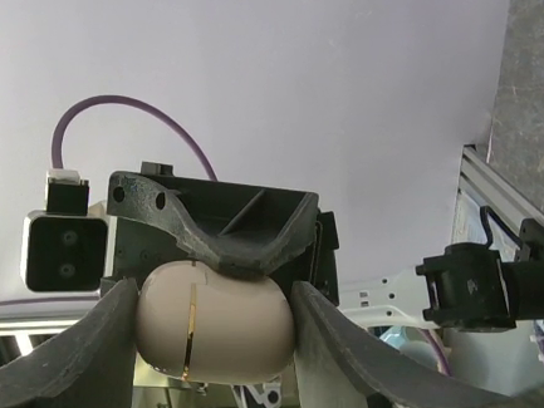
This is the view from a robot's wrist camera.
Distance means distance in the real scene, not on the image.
point-to-point distance pixel (439, 44)–pixel (279, 323) = 690 millimeters
direct distance pixel (459, 172)–pixel (244, 123) = 355 millimeters
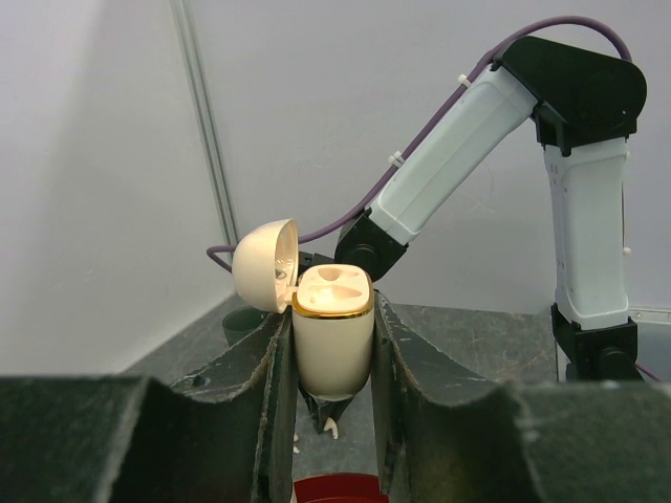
point-to-point distance pixel (307, 83)–pixel (82, 294) = 571 millimeters
direct distance pixel (211, 343)–pixel (526, 226) = 633 millimeters
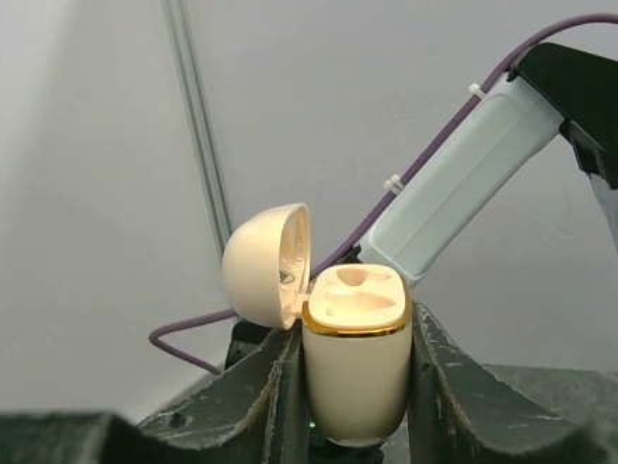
point-to-point distance pixel (154, 135)–pixel (352, 429) = 897 millimeters
direct distance pixel (558, 194)–pixel (77, 396) = 736 millimeters
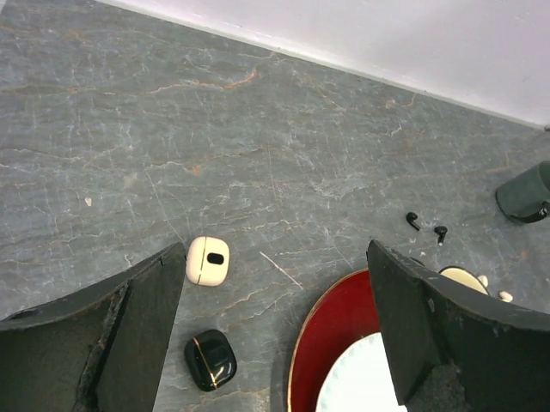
point-to-point distance pixel (228, 130)–pixel (290, 290) = 235 millimeters
direct distance pixel (279, 194)–pixel (440, 338) = 381 millimeters
